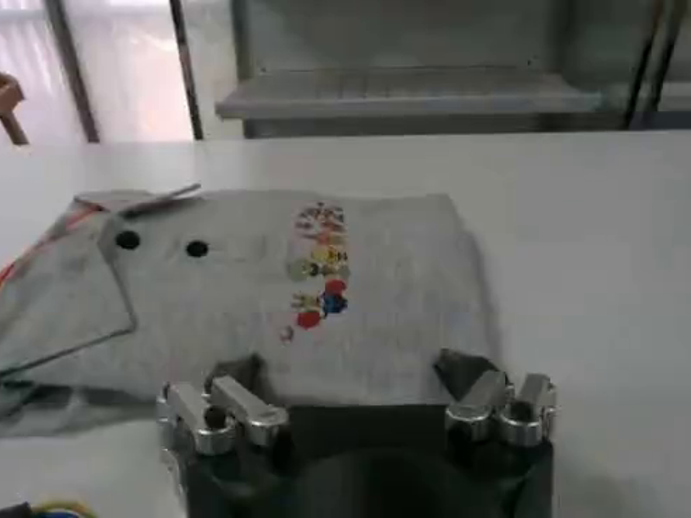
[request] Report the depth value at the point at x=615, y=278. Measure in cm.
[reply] That's 30.2cm.
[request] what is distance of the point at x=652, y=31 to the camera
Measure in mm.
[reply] About 920mm from the camera.
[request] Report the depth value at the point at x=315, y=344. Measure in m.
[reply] It's about 0.228m away.
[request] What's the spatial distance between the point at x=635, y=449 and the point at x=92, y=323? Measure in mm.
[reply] It's about 254mm.
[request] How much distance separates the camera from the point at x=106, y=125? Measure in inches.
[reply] It's roughly 71.0in from the lens.
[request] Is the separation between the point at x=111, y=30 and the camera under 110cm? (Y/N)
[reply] N
